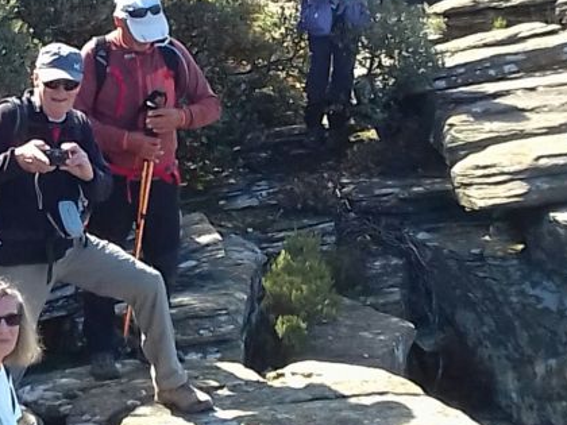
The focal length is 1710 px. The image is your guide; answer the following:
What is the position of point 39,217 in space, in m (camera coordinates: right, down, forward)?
(-1.30, 0.03, 9.13)

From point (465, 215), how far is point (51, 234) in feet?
25.3

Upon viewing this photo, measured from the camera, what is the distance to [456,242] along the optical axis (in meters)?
15.8

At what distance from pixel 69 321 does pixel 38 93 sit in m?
3.63

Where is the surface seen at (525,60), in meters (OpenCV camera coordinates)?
(2.45, -1.57, 18.35)

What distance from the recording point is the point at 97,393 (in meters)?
10.5

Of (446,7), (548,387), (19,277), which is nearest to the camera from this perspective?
(19,277)

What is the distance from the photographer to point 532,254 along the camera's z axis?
15260 mm

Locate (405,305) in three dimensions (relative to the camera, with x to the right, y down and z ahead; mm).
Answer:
(1070, 841, 15835)

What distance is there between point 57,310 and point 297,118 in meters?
6.30

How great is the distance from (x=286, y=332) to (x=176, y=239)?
107 inches

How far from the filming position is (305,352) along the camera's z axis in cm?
1340

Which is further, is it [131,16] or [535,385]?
[535,385]

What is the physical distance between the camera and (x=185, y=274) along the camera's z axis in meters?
13.2

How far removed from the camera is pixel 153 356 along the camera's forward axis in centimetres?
972

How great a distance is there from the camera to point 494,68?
1820 centimetres

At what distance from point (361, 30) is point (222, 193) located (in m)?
2.23

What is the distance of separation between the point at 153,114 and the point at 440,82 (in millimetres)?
8161

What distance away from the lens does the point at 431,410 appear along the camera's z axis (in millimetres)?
10581

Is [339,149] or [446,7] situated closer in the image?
[339,149]

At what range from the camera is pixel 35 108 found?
29.8ft

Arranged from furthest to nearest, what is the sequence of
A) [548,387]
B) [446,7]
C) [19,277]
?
[446,7] > [548,387] > [19,277]

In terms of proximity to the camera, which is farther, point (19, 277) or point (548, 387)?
point (548, 387)
